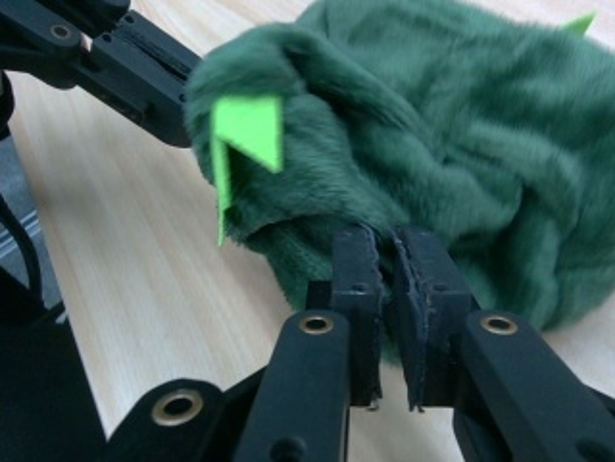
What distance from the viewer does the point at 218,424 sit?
5.4 centimetres

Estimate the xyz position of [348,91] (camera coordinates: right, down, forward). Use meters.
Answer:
(0.011, -0.035, 0.105)

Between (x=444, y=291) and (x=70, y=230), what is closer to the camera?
(x=444, y=291)

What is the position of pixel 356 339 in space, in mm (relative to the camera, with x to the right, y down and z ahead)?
(9, 20, 77)

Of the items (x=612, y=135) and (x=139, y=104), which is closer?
(x=612, y=135)

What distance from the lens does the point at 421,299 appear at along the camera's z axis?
0.250ft

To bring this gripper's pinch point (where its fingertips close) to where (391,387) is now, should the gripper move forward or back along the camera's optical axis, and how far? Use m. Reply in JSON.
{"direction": "forward", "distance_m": 0.032}

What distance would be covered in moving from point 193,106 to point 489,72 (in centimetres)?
8.9

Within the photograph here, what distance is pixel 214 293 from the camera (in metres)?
0.189

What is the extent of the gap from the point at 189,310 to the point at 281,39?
123 mm

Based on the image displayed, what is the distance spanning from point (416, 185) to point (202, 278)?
12.4 cm

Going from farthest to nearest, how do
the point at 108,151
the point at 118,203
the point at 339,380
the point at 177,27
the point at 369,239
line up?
1. the point at 177,27
2. the point at 108,151
3. the point at 118,203
4. the point at 369,239
5. the point at 339,380

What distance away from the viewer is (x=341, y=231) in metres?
0.097

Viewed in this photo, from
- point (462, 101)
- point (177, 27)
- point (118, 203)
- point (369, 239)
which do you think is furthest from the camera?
point (177, 27)

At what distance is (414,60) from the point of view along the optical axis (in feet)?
0.463

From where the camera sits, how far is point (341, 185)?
0.316 feet

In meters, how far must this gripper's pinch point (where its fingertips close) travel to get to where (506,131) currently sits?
0.053

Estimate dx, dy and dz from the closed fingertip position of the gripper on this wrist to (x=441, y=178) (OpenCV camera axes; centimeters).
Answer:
(1.8, -2.3, 0.3)

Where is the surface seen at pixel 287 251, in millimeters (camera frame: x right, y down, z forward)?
(-5, 5, 110)

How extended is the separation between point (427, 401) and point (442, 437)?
6.6 cm

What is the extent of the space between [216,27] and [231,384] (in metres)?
0.258

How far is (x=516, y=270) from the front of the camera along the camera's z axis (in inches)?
4.55

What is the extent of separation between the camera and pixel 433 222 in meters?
0.101

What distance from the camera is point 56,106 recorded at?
0.320 meters

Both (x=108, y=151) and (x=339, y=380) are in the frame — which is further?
(x=108, y=151)

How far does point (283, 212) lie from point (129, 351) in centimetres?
11.4

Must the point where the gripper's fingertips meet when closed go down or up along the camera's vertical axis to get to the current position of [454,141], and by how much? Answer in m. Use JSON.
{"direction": "up", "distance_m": 0.035}
